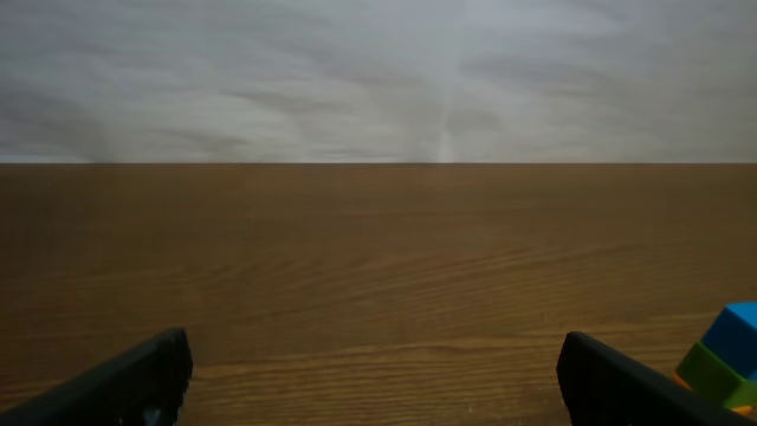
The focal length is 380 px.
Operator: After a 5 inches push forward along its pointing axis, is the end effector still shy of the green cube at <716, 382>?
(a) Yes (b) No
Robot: (b)
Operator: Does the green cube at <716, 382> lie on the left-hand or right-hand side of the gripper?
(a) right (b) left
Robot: (a)
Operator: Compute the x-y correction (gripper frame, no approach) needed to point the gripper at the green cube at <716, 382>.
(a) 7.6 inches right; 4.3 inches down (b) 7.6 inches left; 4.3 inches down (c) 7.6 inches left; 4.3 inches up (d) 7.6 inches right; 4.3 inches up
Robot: (a)
